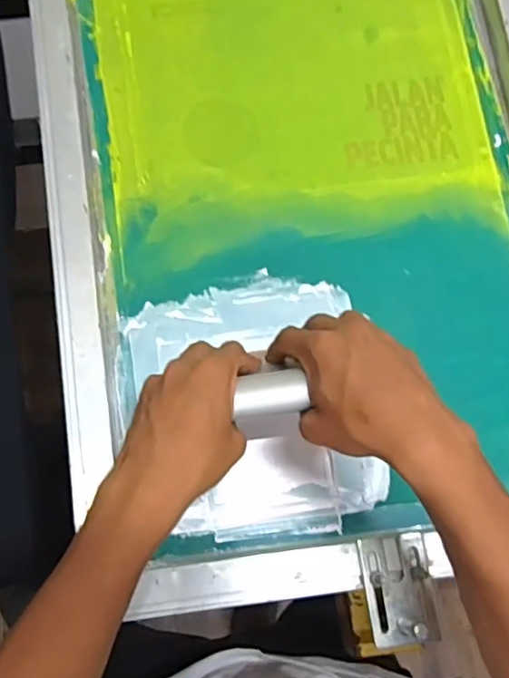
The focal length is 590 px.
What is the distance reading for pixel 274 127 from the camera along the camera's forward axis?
0.591 m

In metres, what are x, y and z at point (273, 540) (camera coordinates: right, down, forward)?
(0.014, 0.167, 0.471)

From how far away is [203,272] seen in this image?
0.536 metres

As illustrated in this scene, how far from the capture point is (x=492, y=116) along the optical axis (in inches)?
24.20

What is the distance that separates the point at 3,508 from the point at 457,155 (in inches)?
23.08

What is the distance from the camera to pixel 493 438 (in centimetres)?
52.0

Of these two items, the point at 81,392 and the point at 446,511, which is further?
the point at 81,392

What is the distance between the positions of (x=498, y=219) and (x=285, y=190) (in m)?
0.193

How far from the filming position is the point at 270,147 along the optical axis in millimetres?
584

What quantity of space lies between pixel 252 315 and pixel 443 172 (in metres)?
0.226

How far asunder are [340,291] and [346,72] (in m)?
0.221

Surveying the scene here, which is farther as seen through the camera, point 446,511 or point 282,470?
point 282,470

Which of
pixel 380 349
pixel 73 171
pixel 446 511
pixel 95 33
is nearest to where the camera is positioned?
pixel 446 511

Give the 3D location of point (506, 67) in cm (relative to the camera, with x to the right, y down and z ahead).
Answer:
(23.0, -24.7, 62.2)

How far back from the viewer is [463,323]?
1.797ft

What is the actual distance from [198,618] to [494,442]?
879 millimetres

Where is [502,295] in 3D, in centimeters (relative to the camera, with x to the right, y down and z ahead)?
(21.3, -3.2, 55.6)

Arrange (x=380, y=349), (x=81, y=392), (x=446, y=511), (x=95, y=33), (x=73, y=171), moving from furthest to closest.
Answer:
1. (x=95, y=33)
2. (x=73, y=171)
3. (x=81, y=392)
4. (x=380, y=349)
5. (x=446, y=511)

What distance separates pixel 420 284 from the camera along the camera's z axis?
556 mm

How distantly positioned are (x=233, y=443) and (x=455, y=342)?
0.259 meters

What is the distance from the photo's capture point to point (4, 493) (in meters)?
0.627

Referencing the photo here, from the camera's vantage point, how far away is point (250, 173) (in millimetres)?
572

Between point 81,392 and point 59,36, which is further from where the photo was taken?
point 59,36
